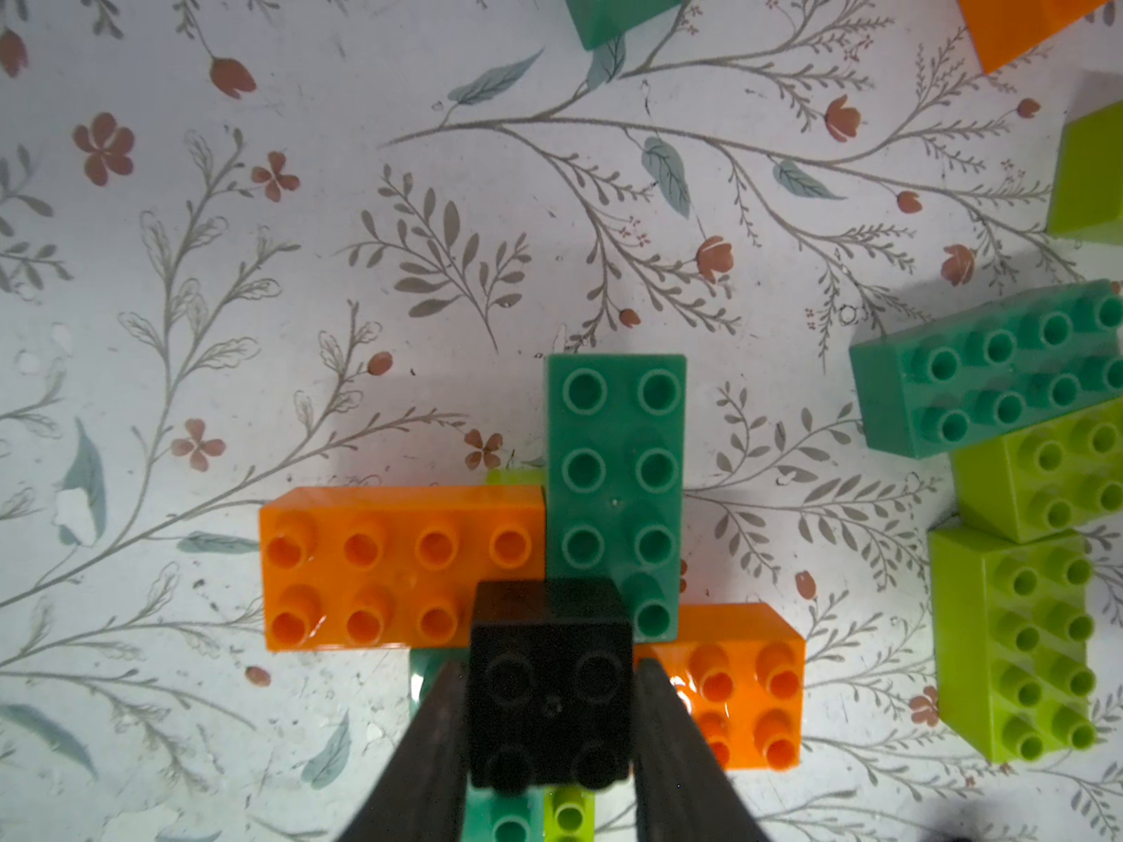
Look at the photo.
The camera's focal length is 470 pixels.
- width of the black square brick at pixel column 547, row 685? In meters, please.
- 0.030 meters
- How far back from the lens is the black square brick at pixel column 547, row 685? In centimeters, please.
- 8.6 centimeters
